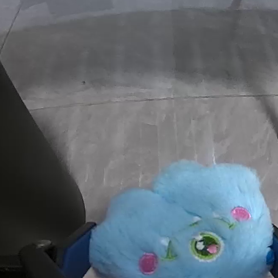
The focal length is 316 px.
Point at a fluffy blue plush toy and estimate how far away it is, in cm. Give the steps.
Position in the image: (187, 237)
Endpoints: (92, 231), (272, 243)
Apparent size = √((272 - 92)² + (243 - 231)²) = 180 px
Actual size ≈ 7.0 cm
Depth = focal length · actual size / apparent size = 316 · 7.0 / 180 = 12.3 cm
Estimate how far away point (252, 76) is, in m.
0.549
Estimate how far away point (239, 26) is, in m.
0.617
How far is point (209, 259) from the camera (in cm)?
10.8
